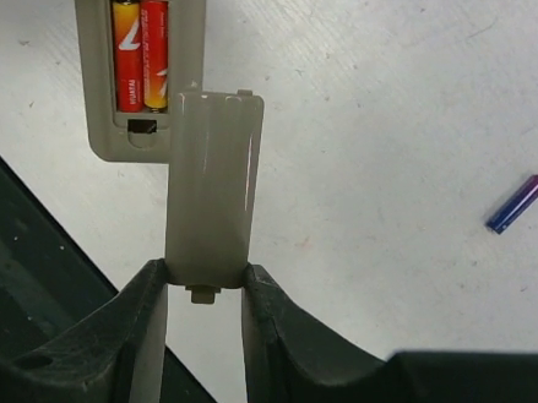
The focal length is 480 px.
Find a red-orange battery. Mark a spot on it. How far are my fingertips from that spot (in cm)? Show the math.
Where the fingertips would meet: at (203, 269), depth ~ 14.9 cm
Red-orange battery: at (126, 27), depth ~ 17.6 cm
Ahead = object depth - fingertip depth = 17.6 - 14.9 = 2.7 cm
Right of the fingertips ~ -2.9 cm
Down from the fingertips ~ -8.5 cm
Total distance = sqrt(ahead**2 + right**2 + down**2) = sqrt(2.7**2 + (-2.9)**2 + (-8.5)**2) = 9.4 cm
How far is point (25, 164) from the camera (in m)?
0.331
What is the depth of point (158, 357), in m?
0.117
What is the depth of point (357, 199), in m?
0.315
